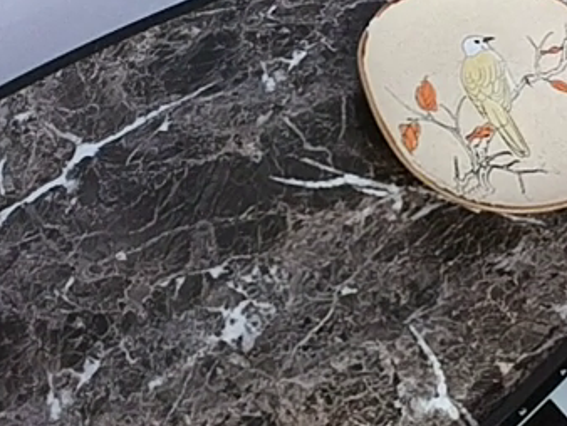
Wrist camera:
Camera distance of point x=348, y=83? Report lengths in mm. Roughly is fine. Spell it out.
Three hundred eighty-seven millimetres.
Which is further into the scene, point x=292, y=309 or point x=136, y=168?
Point x=136, y=168.
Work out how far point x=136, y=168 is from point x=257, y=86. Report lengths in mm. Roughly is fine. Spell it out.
One hundred millimetres.
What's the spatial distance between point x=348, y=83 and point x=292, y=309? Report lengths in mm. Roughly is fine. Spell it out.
One hundred sixty-three millimetres.
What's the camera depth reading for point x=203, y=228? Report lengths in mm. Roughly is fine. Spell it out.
Three hundred forty-five millimetres.
